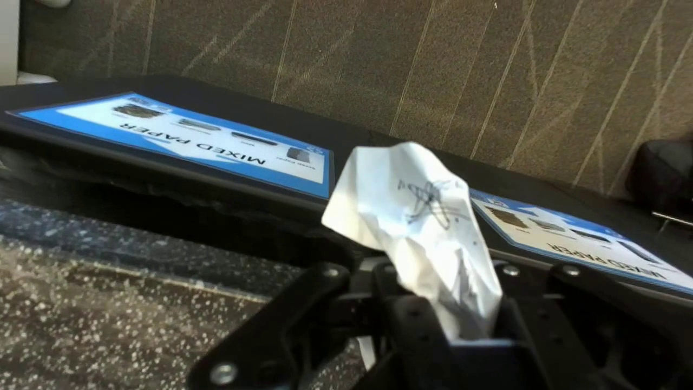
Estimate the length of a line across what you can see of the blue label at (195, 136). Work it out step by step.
Real size ≈ 28.3 cm
Endpoints: (71, 103), (330, 172)
Size in pixels = √((330 - 71)² + (172 - 103)²) = 268 px
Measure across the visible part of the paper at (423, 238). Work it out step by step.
Real size ≈ 3.6 cm
Endpoints: (396, 269), (468, 190)
Size in pixels = √((468 - 396)² + (269 - 190)²) = 107 px
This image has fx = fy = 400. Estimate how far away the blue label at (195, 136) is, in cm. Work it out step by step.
Depth = focal length × real size / size in pixels = 400 × 28.3 / 268 = 42.2 cm
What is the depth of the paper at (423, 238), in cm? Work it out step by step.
Depth = focal length × real size / size in pixels = 400 × 3.6 / 107 = 13.5 cm
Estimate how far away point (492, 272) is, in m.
0.121
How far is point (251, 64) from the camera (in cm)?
95.9
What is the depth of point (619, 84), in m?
1.023
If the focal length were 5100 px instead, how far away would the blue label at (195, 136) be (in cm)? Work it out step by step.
Depth = focal length × real size / size in pixels = 5100 × 28.3 / 268 = 538.5 cm
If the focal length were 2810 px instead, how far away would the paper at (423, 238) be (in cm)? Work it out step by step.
Depth = focal length × real size / size in pixels = 2810 × 3.6 / 107 = 94.5 cm
